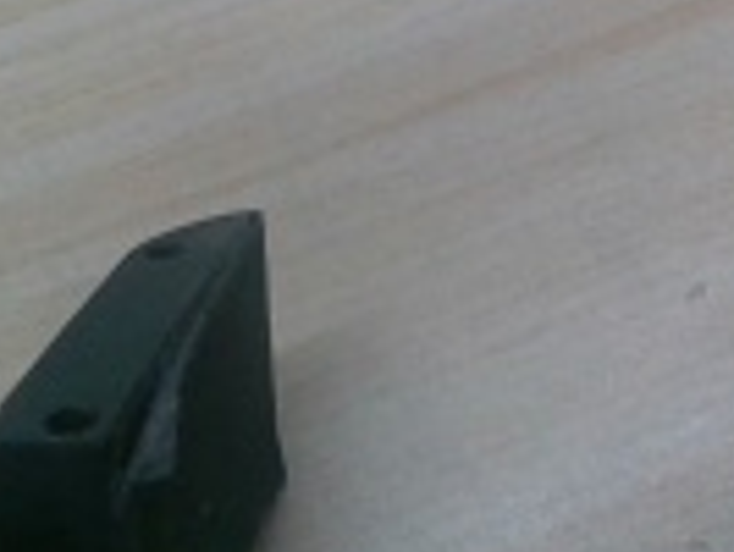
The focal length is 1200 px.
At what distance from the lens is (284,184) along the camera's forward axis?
0.421 feet

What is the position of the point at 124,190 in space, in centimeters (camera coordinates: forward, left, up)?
(12.9, 2.5, 0.9)

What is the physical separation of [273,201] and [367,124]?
1.4 cm

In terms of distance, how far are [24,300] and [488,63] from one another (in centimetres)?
5.5

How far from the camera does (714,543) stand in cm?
10.6

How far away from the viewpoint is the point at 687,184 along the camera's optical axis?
0.124 metres

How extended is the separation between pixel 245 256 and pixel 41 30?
63 millimetres

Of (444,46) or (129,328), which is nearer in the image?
(129,328)

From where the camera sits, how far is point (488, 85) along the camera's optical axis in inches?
5.20

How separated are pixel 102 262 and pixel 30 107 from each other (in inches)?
0.88

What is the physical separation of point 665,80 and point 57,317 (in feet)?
0.227

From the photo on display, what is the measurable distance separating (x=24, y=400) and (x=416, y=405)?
50mm

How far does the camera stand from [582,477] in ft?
0.362

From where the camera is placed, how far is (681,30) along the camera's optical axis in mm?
134

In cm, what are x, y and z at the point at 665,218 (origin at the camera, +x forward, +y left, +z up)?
(12.3, -3.1, 0.6)

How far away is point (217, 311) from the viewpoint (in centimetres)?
8.4

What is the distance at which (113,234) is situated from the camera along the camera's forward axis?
0.416 ft

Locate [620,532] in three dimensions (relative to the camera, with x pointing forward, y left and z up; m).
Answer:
(0.108, -0.023, -0.023)

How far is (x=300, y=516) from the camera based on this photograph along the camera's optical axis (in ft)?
0.364
